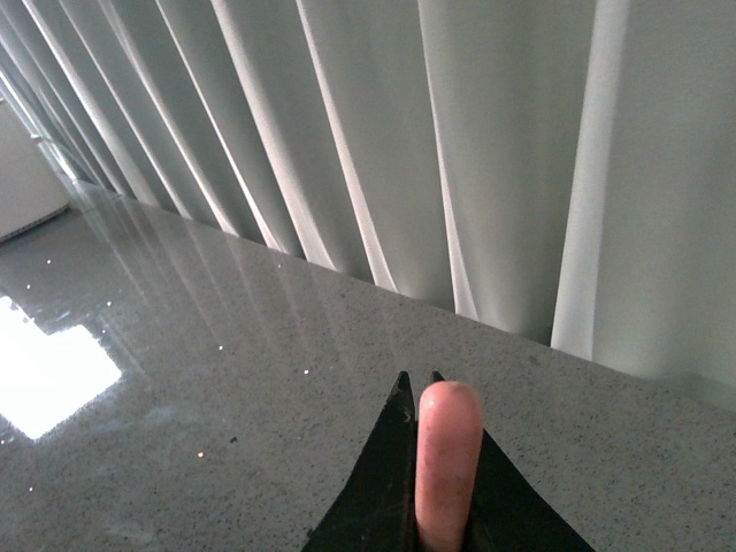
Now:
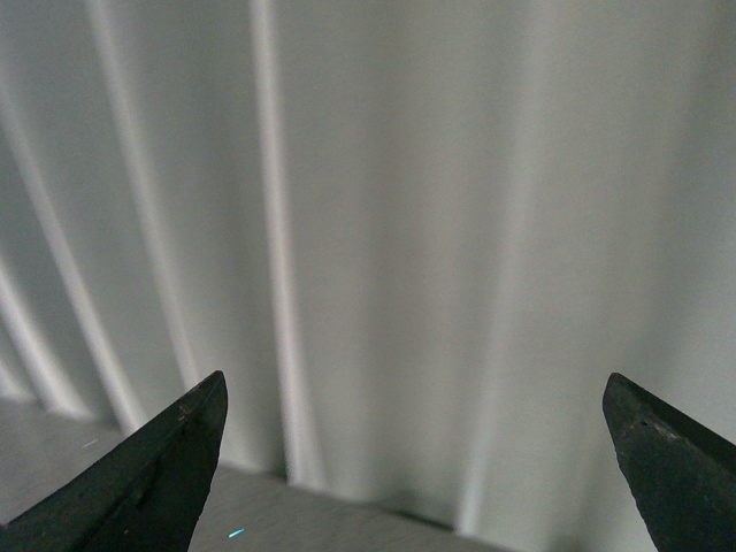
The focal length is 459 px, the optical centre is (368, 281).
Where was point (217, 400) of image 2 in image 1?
on the gripper
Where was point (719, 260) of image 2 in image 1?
out of view
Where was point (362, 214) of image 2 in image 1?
out of view
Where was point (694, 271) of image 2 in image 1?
out of view
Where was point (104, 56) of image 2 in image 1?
out of view
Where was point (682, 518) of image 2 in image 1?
on the gripper
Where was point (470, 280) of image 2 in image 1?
out of view
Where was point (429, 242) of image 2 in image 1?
out of view
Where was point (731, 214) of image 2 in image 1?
out of view
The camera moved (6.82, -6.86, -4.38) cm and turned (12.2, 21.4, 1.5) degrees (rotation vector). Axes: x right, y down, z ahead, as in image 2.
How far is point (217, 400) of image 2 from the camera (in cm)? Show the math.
In image 1: it moves with the camera, so can't triangulate
Depth ~ 9.4 cm
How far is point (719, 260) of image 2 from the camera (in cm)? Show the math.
In image 1: out of view, so can't triangulate
Depth ~ 28.8 cm
